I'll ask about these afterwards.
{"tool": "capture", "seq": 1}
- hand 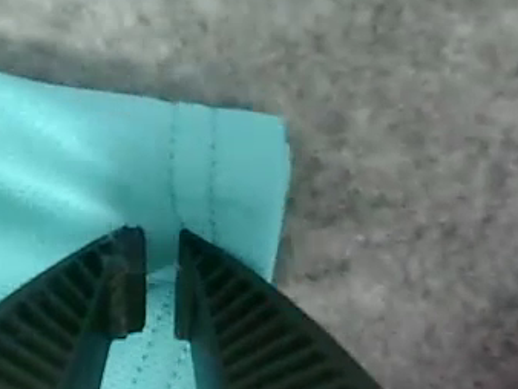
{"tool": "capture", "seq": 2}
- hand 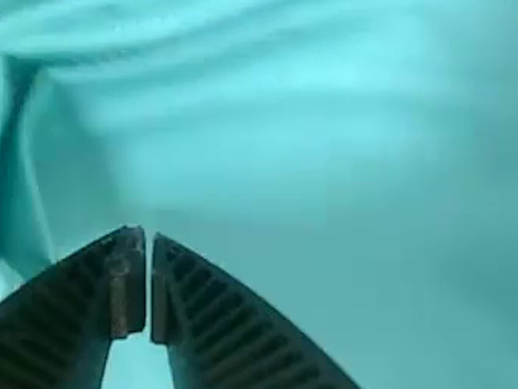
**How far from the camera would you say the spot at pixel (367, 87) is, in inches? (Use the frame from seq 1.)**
4.8 inches

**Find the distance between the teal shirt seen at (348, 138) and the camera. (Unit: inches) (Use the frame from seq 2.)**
5.4 inches

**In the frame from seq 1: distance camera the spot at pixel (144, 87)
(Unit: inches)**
4.6 inches

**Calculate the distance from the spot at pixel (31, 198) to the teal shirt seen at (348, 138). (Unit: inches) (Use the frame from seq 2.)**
2.5 inches

